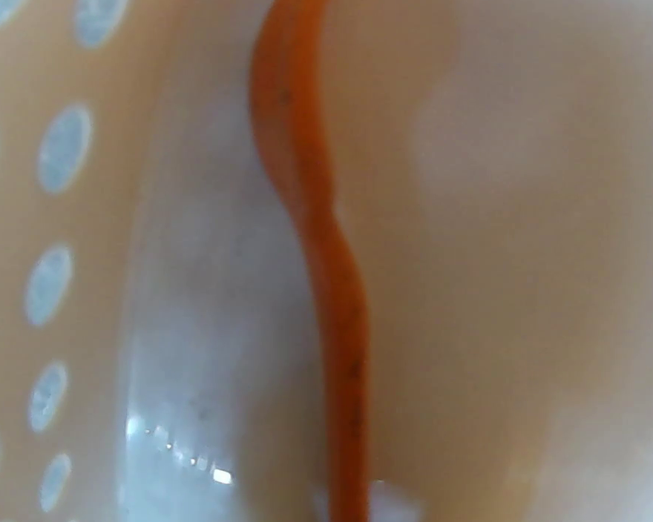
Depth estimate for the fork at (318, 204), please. Roughly 6.3 centimetres.
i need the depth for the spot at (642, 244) That's 6.1 centimetres.
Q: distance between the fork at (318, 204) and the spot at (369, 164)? The distance is about 0.8 centimetres.
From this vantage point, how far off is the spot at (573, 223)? Roughly 6.1 centimetres from the viewpoint.
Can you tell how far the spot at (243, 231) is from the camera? Roughly 6.5 centimetres.
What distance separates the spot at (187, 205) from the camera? I'd estimate 6.4 centimetres.
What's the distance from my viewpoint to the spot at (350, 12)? 5.7 centimetres.
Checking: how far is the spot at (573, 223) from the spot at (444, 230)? Around 1.8 centimetres, point to point.
